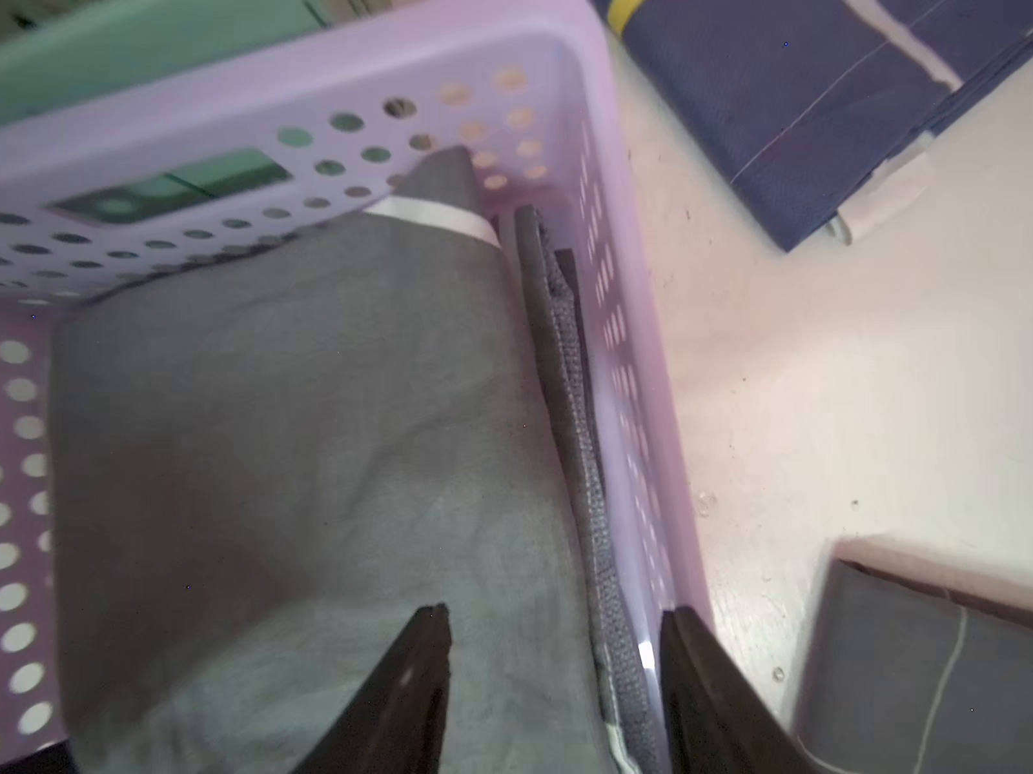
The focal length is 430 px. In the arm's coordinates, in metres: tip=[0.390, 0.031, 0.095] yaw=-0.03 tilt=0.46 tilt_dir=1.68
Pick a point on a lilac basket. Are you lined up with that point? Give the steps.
Lilac basket: at (492, 73)
Going straight down, the gripper lands at: (583, 530)
Error right in the picture ≈ -0.024 m
Error up in the picture ≈ 0.129 m
Picture right, in the arm's axes = (cos(yaw), sin(yaw)) = (cos(-0.03), sin(-0.03)) = (1.000, -0.030)
Picture up, in the arm's axes = (-sin(yaw), cos(yaw)) = (0.030, 1.000)
Move = error right * picture right + error up * picture up = -0.024 * (1.000, -0.030) + 0.129 * (0.030, 1.000) = (-0.020, 0.130) m
Target = tip + move = (0.390, 0.031) + (-0.020, 0.130) = (0.370, 0.161) m
Length of the move = sqrt((-0.020)^2 + 0.130^2) = 0.132 m
Lined up (within 0.02 m)? 0.132 >= 0.02, so no
